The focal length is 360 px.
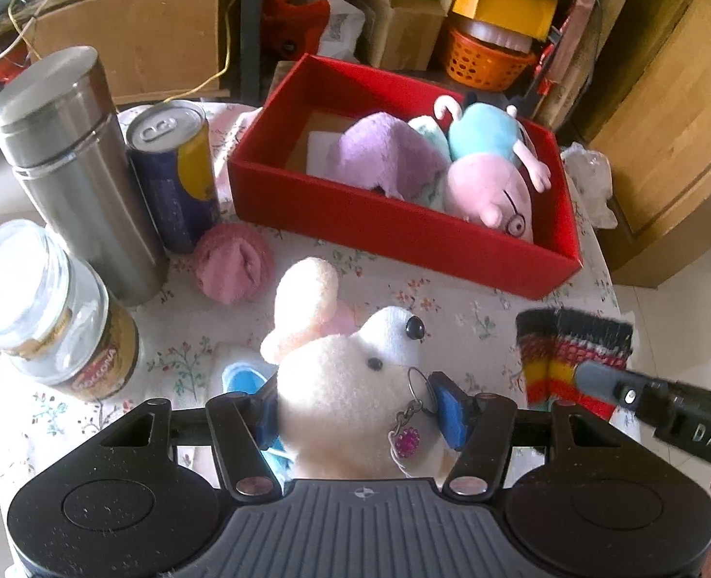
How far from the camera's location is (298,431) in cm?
10.6

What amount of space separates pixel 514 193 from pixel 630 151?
0.631 m

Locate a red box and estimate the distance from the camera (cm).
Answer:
(389,225), 26.2 cm

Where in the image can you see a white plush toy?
(350, 385)

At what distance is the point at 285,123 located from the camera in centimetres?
31.3

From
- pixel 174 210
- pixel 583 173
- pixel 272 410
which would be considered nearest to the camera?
pixel 272 410

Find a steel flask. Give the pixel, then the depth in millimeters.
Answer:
[74,172], 127 millimeters

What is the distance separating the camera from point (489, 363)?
0.899 ft

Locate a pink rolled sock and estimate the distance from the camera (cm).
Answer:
(234, 264), 22.6 cm

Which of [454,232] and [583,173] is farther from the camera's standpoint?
[583,173]

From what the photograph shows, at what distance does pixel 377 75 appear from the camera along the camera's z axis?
12.89 inches

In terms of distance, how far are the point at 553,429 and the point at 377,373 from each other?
6.0 cm

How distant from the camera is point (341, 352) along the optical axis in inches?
4.64

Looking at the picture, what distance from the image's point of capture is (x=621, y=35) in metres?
0.524

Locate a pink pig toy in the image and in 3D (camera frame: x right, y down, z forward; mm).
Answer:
(496, 191), at (106, -74, 254)

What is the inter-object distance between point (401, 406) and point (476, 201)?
19.4 cm

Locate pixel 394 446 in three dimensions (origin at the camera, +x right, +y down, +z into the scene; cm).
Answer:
(1.2, 5.1, 10.8)

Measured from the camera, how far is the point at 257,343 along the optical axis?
9.88 inches

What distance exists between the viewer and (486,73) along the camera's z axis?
2.153 ft

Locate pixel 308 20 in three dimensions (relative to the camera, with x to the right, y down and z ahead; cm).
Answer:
(-8.7, -48.7, 52.3)

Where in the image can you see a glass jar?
(50, 308)

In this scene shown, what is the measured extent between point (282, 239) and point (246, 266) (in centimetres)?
6.6

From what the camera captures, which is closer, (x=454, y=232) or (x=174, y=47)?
(x=454, y=232)
